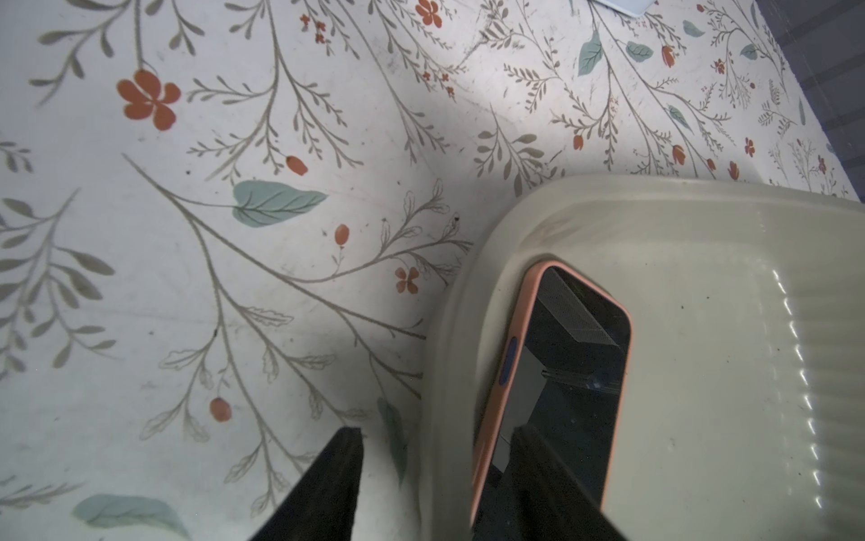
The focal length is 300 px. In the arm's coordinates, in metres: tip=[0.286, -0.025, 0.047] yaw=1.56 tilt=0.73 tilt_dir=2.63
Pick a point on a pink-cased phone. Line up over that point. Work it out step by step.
Pink-cased phone: at (491, 423)
Where the gripper would land: (399, 411)
Error right in the picture ≈ 0.035 m
Error up in the picture ≈ -0.005 m
Picture right, in the arm's axes = (cos(yaw), sin(yaw)) = (cos(1.56), sin(1.56)) = (0.011, 1.000)
Picture up, in the arm's axes = (-sin(yaw), cos(yaw)) = (-1.000, 0.011)
Move = error right × picture right + error up × picture up = 0.035 × (0.011, 1.000) + (-0.005) × (-1.000, 0.011) = (0.005, 0.035) m
Goal = tip + move = (0.286, -0.025) + (0.005, 0.035) = (0.291, 0.010) m
Length of the move = √(0.005² + 0.035²) = 0.035 m
Lined up before moving (within 0.02 m)? 0.035 ≥ 0.02, so no
